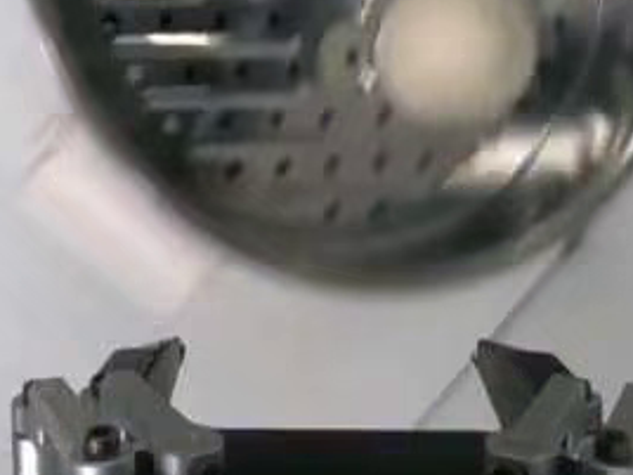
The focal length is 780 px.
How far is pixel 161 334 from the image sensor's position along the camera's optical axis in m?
0.515

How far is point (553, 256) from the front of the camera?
0.590 metres

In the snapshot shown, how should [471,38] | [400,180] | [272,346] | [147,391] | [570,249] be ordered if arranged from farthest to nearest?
[570,249], [272,346], [400,180], [471,38], [147,391]

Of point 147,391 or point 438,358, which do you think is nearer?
point 147,391

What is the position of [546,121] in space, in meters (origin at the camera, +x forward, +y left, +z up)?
(0.372, -0.111, 0.056)

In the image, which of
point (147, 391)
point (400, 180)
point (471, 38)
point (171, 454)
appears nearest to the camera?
point (171, 454)

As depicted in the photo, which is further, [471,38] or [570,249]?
[570,249]

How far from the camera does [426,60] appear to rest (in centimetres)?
35.2

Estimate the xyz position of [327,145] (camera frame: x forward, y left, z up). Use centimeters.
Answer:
(37.4, -0.5, 4.5)

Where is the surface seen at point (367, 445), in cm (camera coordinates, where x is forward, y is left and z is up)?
(16.1, -1.0, -4.2)

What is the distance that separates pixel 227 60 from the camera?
13.95 inches

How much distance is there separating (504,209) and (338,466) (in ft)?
0.704

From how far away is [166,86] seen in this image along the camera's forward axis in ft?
1.143

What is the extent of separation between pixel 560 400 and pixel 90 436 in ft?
0.332

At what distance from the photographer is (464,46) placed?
34.4 centimetres

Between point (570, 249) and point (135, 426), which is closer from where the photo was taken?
point (135, 426)

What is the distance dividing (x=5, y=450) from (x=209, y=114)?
0.926 ft

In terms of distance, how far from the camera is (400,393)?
1.877 ft

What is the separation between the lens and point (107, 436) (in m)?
0.153

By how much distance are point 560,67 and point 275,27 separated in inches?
5.63

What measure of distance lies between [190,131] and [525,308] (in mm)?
334

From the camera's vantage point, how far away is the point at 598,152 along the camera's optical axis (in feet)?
1.104

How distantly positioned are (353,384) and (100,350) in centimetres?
17.7
